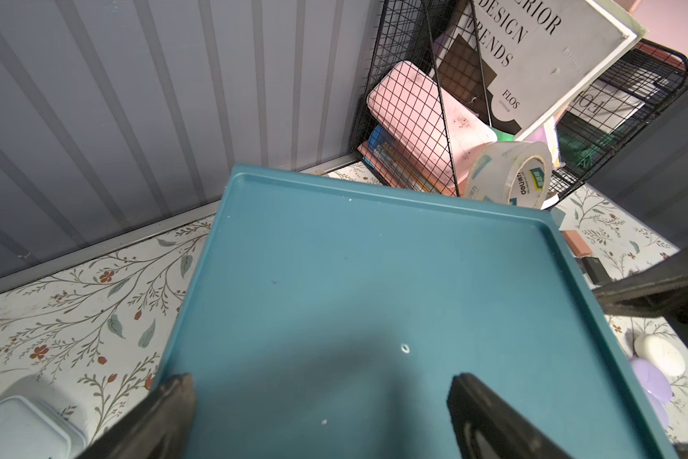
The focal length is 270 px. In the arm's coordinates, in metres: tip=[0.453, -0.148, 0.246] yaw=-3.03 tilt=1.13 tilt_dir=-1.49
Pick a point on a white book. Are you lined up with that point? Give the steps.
White book: pixel (551, 37)
Where the gripper would land if lowered vertically: (316, 390)
Offset right in the image ≈ 0.254 m
Offset up in the image ≈ 0.318 m
Image right, in the arm's axes = (cos(yaw), sin(yaw)) = (cos(-3.03), sin(-3.03)) = (-0.994, -0.111)
Image up, in the arm's axes = (-sin(yaw), cos(yaw)) = (0.111, -0.994)
Move = offset right × image right + offset up × image up = 0.254 × (-0.994, -0.111) + 0.318 × (0.111, -0.994) = (-0.217, -0.344) m
Target = tip + move = (0.453, -0.148) + (-0.217, -0.344) = (0.236, -0.492) m
Distance to move = √((-0.217)² + (-0.344)²) = 0.407 m
Lined up (within 0.02 m)? 0.407 ≥ 0.02, so no
